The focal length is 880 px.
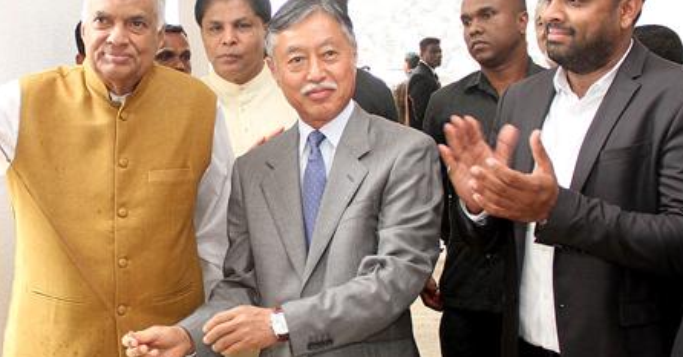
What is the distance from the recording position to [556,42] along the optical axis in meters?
2.18

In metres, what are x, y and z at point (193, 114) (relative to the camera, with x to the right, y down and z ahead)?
(-0.38, -0.16, 2.21)

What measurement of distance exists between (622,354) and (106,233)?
48.2 inches

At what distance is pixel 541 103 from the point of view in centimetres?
237

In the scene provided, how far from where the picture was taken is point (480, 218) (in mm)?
2293

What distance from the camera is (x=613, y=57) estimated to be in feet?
7.18

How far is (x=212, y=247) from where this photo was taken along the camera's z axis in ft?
7.59

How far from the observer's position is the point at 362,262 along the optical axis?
1.96 m

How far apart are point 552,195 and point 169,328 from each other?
0.87 metres

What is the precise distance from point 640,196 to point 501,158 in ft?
1.18

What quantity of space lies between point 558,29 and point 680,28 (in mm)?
6847

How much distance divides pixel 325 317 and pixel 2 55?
4.54 feet

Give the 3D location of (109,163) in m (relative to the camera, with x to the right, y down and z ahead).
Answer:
(-0.56, -0.04, 2.07)

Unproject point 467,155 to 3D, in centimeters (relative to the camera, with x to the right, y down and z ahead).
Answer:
(29, -5, 205)

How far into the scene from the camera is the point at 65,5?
3105 millimetres

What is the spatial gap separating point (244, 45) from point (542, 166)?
1.38 meters

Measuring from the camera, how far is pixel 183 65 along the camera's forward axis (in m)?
3.47

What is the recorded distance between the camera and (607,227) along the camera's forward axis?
193 centimetres
